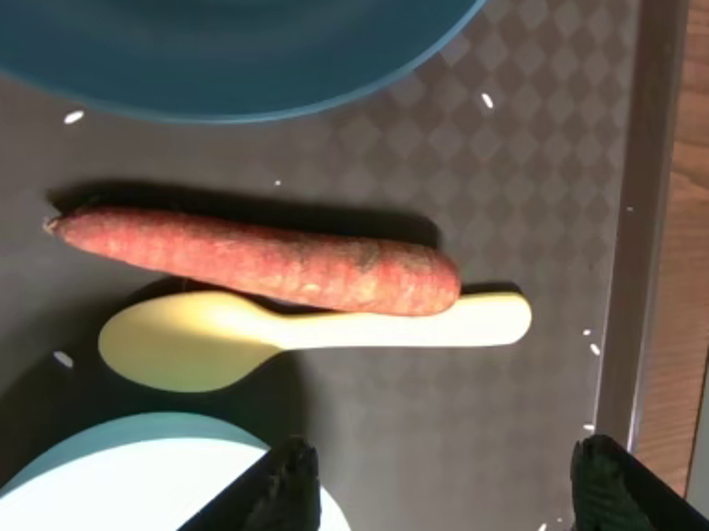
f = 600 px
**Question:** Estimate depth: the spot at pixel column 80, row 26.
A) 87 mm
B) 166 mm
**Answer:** B

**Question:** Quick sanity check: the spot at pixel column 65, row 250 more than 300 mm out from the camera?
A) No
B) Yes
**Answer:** A

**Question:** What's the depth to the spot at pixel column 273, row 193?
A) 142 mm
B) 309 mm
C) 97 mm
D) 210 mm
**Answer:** D

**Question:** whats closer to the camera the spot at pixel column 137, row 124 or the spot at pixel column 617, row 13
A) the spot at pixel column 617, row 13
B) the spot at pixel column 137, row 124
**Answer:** B

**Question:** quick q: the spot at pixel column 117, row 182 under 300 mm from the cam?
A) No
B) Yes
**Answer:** B

